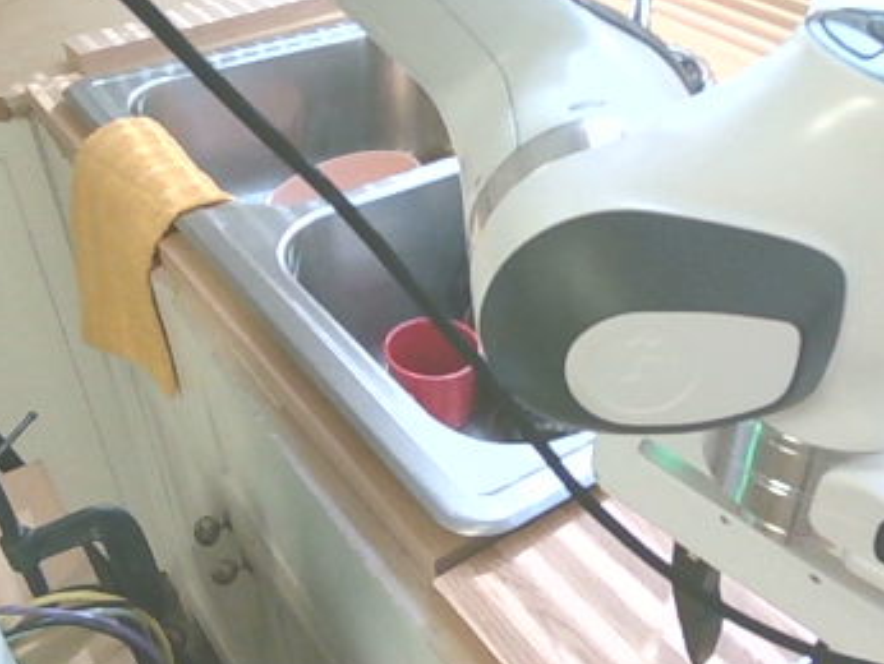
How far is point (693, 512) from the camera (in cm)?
44.8
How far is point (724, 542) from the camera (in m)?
0.442
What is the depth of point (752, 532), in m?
0.426
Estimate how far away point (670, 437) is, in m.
0.437
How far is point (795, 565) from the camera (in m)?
0.416
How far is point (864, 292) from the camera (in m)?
0.307
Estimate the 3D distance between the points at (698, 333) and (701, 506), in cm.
17.3
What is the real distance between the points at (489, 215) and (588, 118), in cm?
4.4
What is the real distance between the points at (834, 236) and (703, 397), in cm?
6.1
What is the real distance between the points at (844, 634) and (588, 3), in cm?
27.3
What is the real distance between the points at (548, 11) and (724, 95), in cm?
9.5
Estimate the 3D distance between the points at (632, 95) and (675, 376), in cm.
9.8
